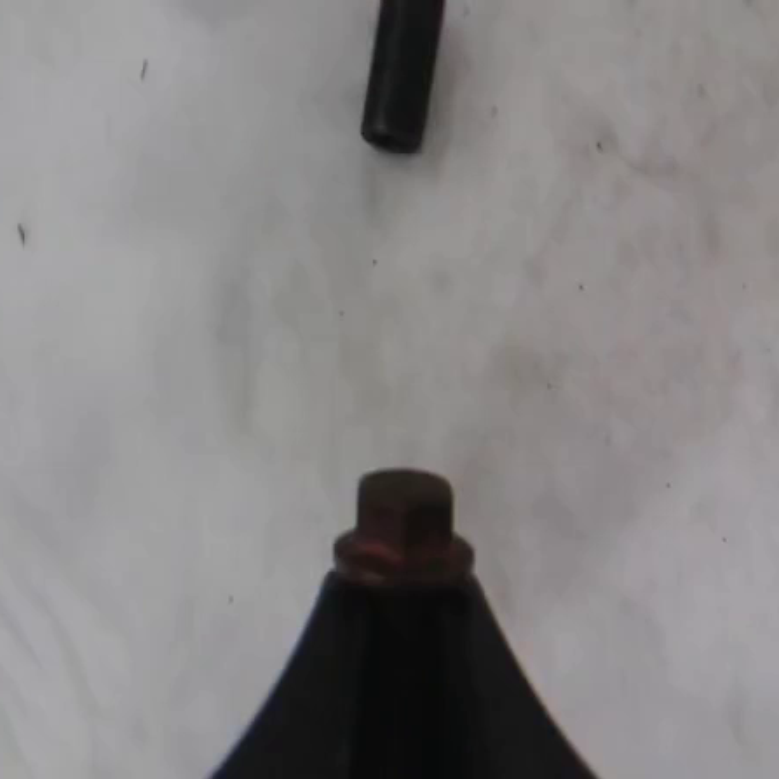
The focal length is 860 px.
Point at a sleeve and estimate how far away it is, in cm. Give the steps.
Pixel: (405, 79)
Edges: (370, 68), (432, 79)
Size in pixels = sqrt((432 - 370)^2 + (79 - 68)^2) = 63 px
Physical size ≈ 1.5 cm
Depth = focal length * physical size / size in pixels = 860 * 1.5 / 63 = 20.5 cm
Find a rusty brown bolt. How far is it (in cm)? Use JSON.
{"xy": [408, 516], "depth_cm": 9.9}
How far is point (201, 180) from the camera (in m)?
0.209
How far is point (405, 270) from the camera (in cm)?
21.8
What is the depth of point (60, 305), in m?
0.209
